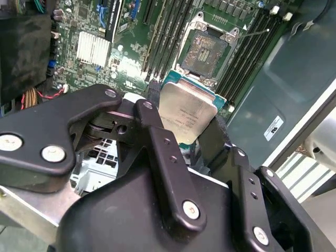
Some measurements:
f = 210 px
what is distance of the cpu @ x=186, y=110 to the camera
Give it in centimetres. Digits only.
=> 14.3
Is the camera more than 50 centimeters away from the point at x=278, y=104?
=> no
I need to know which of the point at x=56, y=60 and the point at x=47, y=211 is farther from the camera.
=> point at x=56, y=60
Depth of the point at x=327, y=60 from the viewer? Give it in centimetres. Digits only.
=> 20.6
